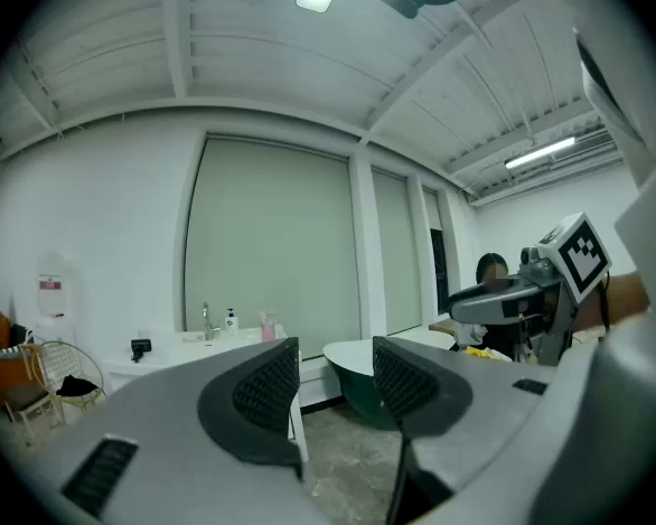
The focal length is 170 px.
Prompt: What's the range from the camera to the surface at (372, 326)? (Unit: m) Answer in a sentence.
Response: From the viewpoint of this photo, the surface at (372, 326) is 1.618m away.

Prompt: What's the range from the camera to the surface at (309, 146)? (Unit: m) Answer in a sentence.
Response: From the viewpoint of this photo, the surface at (309, 146) is 1.681m away.

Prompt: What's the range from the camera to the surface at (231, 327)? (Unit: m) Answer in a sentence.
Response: From the viewpoint of this photo, the surface at (231, 327) is 1.040m away.

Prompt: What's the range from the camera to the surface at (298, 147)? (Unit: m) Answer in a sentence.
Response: From the viewpoint of this photo, the surface at (298, 147) is 1.648m away.

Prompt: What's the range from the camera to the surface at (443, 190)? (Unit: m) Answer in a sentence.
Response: From the viewpoint of this photo, the surface at (443, 190) is 2.650m away.

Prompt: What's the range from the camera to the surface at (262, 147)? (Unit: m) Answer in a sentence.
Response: From the viewpoint of this photo, the surface at (262, 147) is 1.495m away.

